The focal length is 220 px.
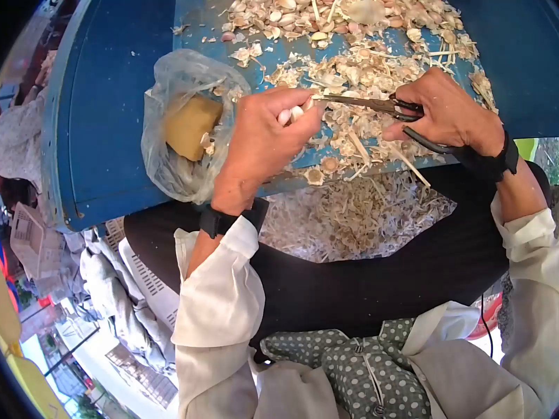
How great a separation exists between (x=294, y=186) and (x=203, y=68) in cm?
22.5

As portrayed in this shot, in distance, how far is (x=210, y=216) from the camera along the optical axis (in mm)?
194

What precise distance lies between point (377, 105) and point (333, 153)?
0.371 ft

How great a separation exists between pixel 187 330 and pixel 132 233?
0.190 m

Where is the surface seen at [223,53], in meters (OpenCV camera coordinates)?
(-0.109, -0.284, 0.308)

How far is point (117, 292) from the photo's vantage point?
554mm

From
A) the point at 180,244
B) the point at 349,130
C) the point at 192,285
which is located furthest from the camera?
the point at 349,130

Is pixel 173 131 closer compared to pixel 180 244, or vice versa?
pixel 180 244

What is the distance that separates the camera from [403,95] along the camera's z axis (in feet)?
0.601

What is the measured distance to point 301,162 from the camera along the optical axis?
1.023 ft

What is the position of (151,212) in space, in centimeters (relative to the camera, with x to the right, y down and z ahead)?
(-19.4, 0.4, 28.5)

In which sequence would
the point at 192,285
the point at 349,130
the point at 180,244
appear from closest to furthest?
1. the point at 192,285
2. the point at 180,244
3. the point at 349,130

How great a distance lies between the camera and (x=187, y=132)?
300mm

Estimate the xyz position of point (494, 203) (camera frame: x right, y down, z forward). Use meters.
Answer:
(0.293, -0.008, 0.182)

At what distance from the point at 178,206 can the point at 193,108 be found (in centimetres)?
15.5

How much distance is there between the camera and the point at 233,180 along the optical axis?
0.651 feet

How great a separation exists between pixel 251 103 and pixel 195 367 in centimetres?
26.5

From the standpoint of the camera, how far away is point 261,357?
1.087 ft

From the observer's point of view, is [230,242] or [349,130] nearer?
[230,242]

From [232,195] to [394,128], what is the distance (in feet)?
0.606

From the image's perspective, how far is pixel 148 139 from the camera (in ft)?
0.803

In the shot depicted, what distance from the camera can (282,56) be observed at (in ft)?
0.944
